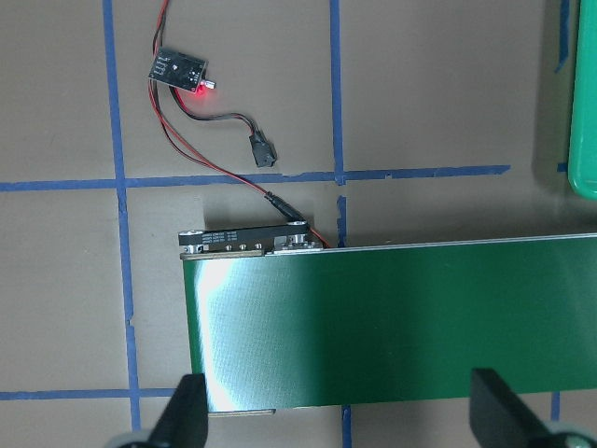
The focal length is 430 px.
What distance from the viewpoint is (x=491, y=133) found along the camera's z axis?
470mm

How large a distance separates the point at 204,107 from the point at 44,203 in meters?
0.208

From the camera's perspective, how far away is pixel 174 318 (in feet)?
1.606

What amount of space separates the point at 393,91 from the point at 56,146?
37.2 centimetres

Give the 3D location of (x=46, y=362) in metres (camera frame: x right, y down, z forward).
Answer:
(-0.295, 0.160, 0.495)

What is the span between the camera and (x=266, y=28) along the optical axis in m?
0.461

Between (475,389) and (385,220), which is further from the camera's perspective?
(385,220)

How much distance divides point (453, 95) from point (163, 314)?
402 millimetres

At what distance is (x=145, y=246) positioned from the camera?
482mm

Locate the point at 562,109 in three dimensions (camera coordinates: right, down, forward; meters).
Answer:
(0.283, -0.123, 0.468)

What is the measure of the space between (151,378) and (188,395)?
412mm

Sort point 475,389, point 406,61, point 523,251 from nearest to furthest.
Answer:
point 475,389
point 523,251
point 406,61

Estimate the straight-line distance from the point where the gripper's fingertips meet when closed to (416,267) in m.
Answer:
0.268

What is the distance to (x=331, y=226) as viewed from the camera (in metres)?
0.480

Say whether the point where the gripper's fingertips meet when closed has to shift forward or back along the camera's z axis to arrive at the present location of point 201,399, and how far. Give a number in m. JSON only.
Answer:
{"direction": "back", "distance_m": 0.021}

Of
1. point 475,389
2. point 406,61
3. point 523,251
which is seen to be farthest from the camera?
point 406,61

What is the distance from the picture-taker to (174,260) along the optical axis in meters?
0.483

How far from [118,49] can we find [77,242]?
0.215 m

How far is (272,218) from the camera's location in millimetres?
479

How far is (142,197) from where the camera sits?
1.565 ft

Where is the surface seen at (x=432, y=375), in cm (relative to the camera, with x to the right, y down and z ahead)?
(12.6, 14.8, 41.9)

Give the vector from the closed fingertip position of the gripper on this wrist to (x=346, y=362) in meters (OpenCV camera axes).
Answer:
(0.031, 0.076, 0.257)

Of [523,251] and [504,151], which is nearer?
[523,251]

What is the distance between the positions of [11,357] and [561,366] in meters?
0.592

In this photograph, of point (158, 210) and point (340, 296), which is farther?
point (158, 210)

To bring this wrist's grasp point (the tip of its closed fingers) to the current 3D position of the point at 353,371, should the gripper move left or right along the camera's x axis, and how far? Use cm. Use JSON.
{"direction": "right", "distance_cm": 3.7}

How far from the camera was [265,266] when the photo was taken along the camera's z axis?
0.409 metres
